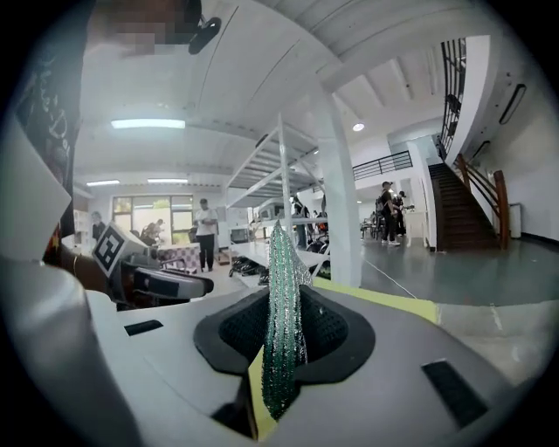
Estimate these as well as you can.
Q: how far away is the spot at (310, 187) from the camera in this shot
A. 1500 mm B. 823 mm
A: A
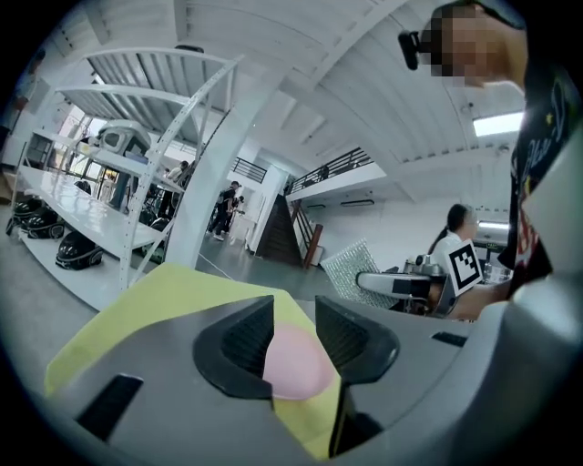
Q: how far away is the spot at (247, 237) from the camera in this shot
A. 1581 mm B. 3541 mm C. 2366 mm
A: B
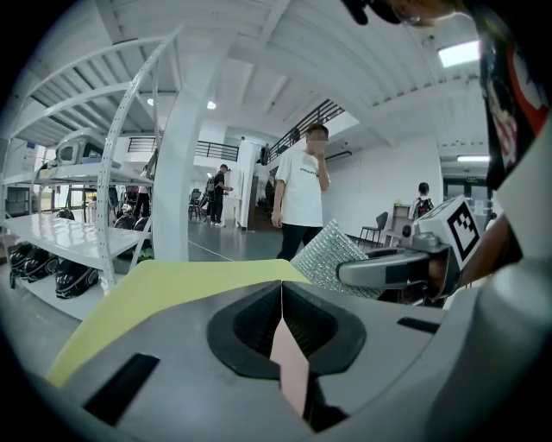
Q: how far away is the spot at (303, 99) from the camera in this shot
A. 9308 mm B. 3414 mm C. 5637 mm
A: B
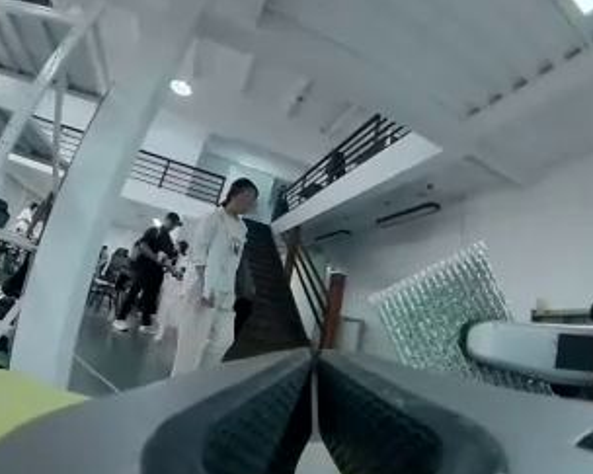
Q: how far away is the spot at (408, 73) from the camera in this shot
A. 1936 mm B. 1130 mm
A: A
